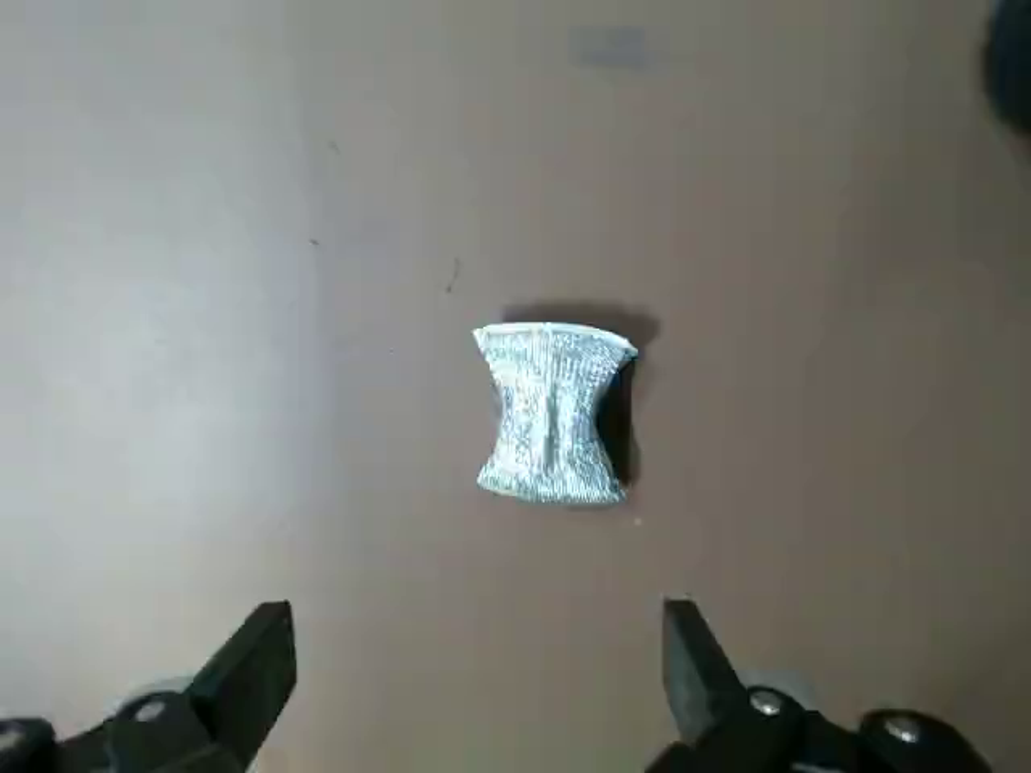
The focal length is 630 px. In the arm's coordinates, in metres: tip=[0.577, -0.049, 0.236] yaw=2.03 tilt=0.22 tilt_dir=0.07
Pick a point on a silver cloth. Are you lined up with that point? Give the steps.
Silver cloth: at (553, 371)
Spot straight below the gripper: (534, 367)
Error right in the image ≈ 0.010 m
Error up in the image ≈ -0.003 m
Image right, in the arm's axes = (cos(yaw), sin(yaw)) = (cos(2.03), sin(2.03)) = (-0.443, 0.896)
Image up, in the arm's axes = (-sin(yaw), cos(yaw)) = (-0.896, -0.443)
Move = error right * image right + error up * image up = 0.010 * (-0.443, 0.896) + (-0.003) * (-0.896, -0.443) = (-0.002, 0.010) m
New position = tip + move = (0.577, -0.049) + (-0.002, 0.010) = (0.575, -0.039) m
Length of the move = sqrt((-0.002)^2 + 0.010^2) = 0.010 m
Lined up (within 0.02 m)? 0.010 < 0.02, so yes
